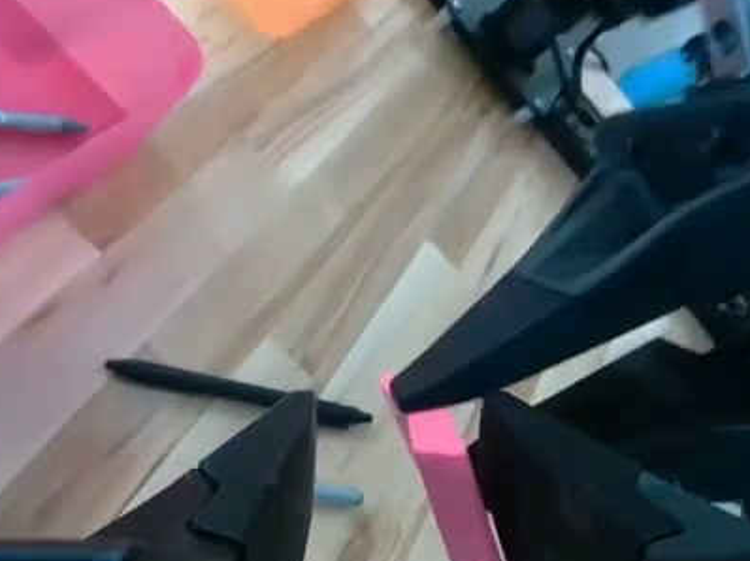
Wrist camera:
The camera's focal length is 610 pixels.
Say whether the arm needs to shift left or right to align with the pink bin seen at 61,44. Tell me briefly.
Left for the pink bin seen at 61,44.
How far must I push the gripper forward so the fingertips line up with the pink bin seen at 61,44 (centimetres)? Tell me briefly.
Estimated 24.9 centimetres.
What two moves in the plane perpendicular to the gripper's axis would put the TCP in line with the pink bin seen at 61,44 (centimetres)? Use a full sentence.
Move the gripper 16.4 centimetres to the left and 8.1 centimetres up.
